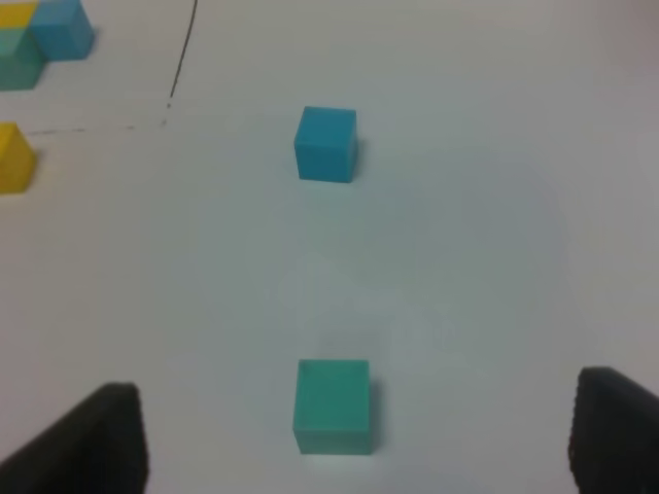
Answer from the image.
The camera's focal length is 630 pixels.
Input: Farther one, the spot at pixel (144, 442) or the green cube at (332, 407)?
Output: green cube at (332, 407)
